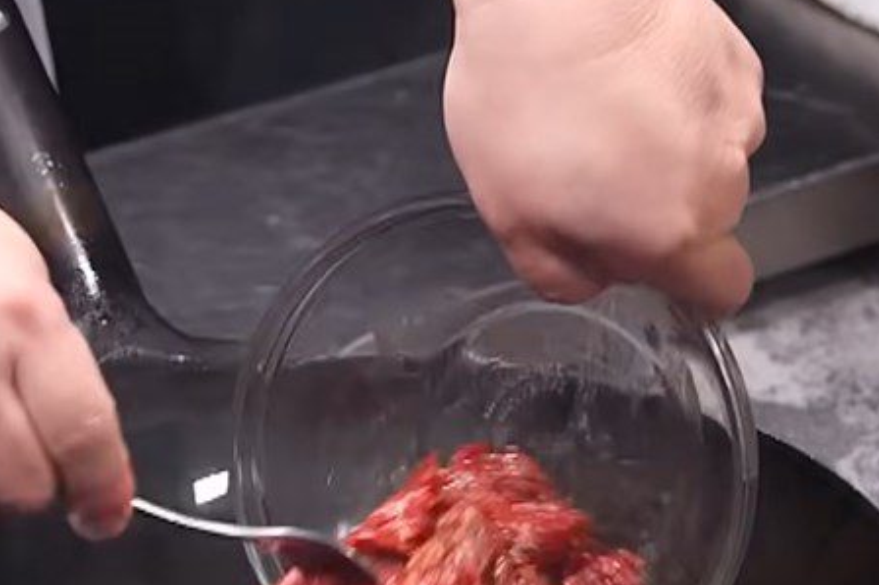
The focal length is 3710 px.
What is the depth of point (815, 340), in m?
1.36
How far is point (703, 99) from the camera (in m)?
1.01
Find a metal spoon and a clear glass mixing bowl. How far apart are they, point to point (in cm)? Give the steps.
Metal spoon: pixel (275, 542), depth ≈ 101.9 cm
Clear glass mixing bowl: pixel (501, 381), depth ≈ 108.0 cm
Difference in the image plane ≈ 7.9 cm
Depth difference = 108.0 - 101.9 = 6.1 cm
Total distance = √(difference in the image plane² + depth difference²) = √(7.9² + 6.1²) = 10.0 cm
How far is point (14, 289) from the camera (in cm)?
93.6
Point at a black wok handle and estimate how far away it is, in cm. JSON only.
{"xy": [38, 158], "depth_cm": 112.8}
